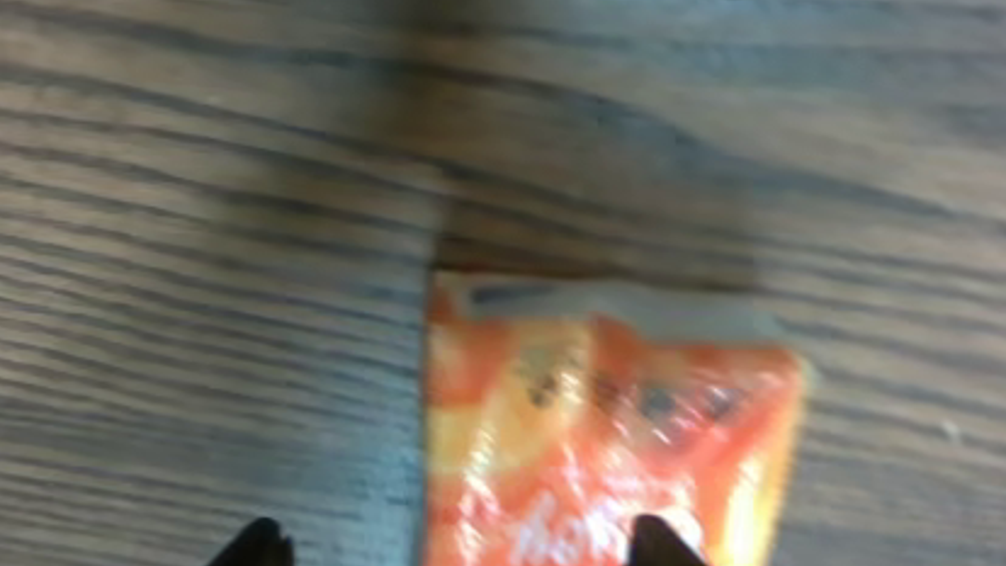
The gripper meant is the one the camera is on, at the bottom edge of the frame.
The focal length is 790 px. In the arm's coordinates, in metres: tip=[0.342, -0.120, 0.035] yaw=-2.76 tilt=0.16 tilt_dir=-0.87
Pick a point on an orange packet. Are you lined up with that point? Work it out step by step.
Orange packet: at (618, 389)
Where the gripper would land: (447, 455)
Gap right in the image ~ 0.025 m
Gap up in the image ~ 0.011 m
Image right, in the arm's axes = (cos(yaw), sin(yaw)) = (cos(-2.76), sin(-2.76)) = (-0.928, -0.372)
Image up, in the arm's axes = (-sin(yaw), cos(yaw)) = (0.372, -0.928)
Move = gap right * image right + gap up * image up = 0.025 * (-0.928, -0.372) + 0.011 * (0.372, -0.928) = (-0.019, -0.020) m
Target = tip + move = (0.342, -0.120) + (-0.019, -0.020) = (0.323, -0.140) m
Length of the move = sqrt((-0.019)**2 + (-0.020)**2) = 0.028 m
Lined up (within 0.02 m)? 0.028 >= 0.02, so no
